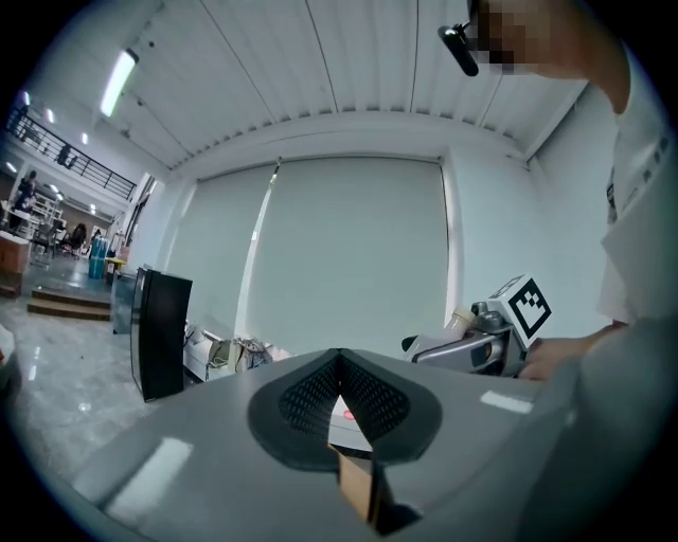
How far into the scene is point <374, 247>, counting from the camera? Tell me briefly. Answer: 1.22 m or so.
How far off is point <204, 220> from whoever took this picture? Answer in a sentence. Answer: The camera is 1.74 m from point <204, 220>.
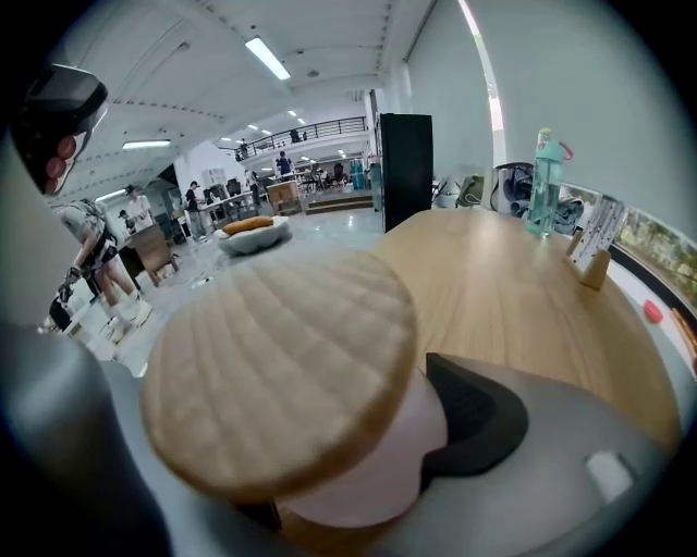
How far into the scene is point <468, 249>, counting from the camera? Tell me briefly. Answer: 0.23 m or so.
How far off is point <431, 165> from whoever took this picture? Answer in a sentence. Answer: The camera is 1.07 m from point <431, 165>.
